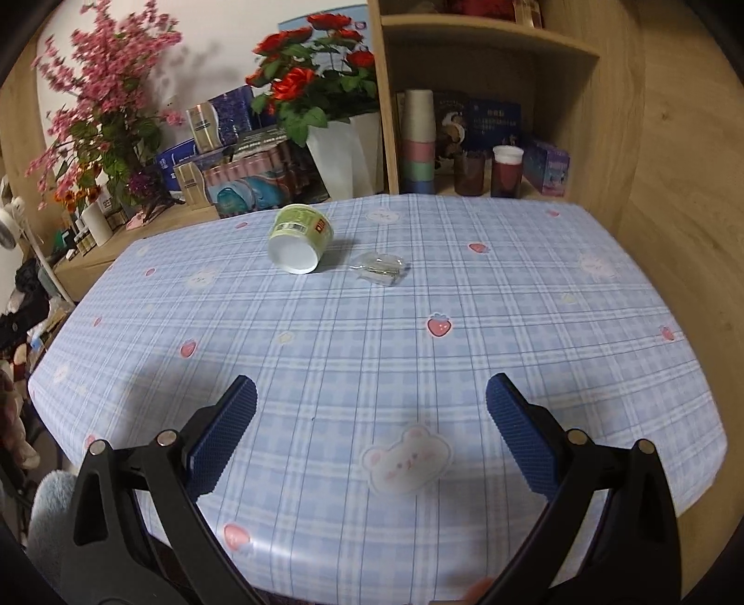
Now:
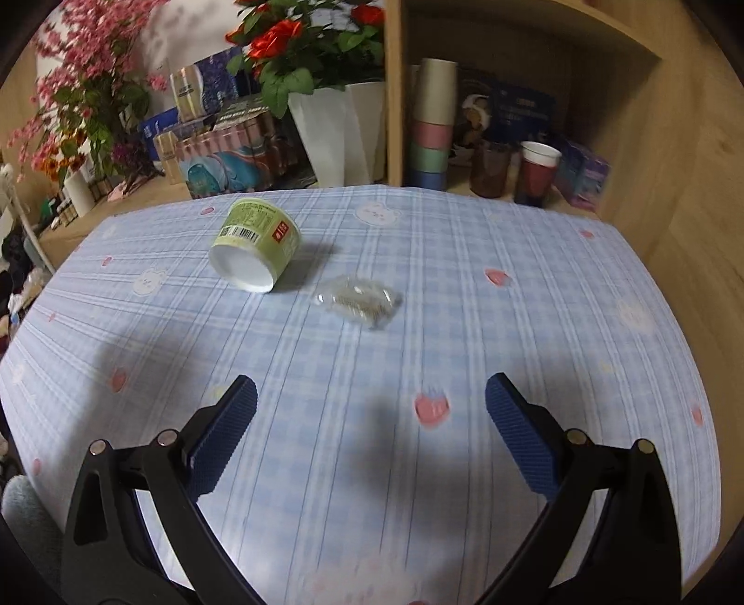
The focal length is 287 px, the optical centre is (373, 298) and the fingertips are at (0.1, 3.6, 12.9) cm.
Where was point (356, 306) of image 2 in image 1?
[379, 270]
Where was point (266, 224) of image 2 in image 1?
[310, 221]
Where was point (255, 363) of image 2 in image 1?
[308, 320]
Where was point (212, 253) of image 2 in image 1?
[268, 245]
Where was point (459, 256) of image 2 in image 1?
[448, 237]
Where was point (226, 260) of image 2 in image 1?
[279, 249]
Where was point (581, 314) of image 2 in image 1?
[546, 267]
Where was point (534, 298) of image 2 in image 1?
[507, 258]
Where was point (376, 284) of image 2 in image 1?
[391, 256]
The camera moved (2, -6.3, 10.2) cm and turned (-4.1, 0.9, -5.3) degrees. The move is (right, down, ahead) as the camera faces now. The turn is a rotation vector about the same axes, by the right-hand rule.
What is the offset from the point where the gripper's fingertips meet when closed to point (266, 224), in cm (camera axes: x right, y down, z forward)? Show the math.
Same point in image 1: (310, 221)
Lens distortion: too large to triangulate
Estimated depth: about 23.2 cm
Right of the camera: about -9.3 cm
Down from the camera: about -6.4 cm
Offset = (right, down, depth) - fingertips = (-9.3, -6.4, 23.2) - (0.1, 3.6, 12.9) = (-9.4, -10.0, 10.3) cm
Between the fingers? no
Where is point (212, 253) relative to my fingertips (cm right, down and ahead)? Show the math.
Same point in image 1: (268, 245)
Lens distortion: too large to triangulate
Estimated depth: about 23.4 cm
Right of the camera: about -14.9 cm
Down from the camera: about -4.1 cm
Offset = (right, down, depth) - fingertips = (-14.9, -4.1, 23.4) - (0.1, 3.6, 12.9) = (-15.0, -7.7, 10.5) cm
Between the fingers? no
